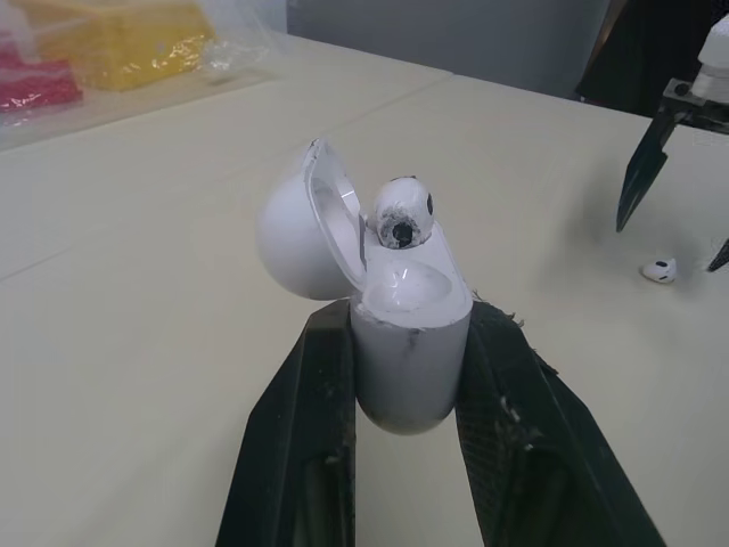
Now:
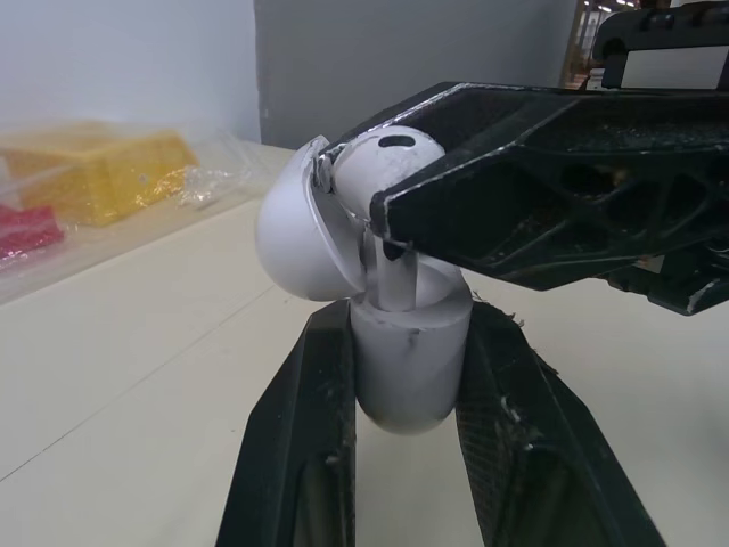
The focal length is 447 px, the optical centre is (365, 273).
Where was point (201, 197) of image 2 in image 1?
[216, 66]
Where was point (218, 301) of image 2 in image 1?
[223, 177]
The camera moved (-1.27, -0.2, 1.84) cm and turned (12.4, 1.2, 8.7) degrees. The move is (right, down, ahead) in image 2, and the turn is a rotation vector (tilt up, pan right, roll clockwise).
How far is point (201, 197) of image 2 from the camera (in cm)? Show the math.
Match in image 1: (216, 66)
Lens distortion: small
Without the rotation = (216, 66) rotated by (-12.4, -1.2, -8.7) degrees = (195, 196)
Disparity in x = 195 - 201 = -6 px, too small to triangulate
Depth ≈ 49.8 cm
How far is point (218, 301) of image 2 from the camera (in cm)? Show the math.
Match in image 1: (223, 177)
Lens distortion: small
Without the rotation = (223, 177) rotated by (-12.4, -1.2, -8.7) degrees = (210, 297)
Disparity in x = 210 - 218 = -8 px, too small to triangulate
Depth ≈ 32.1 cm
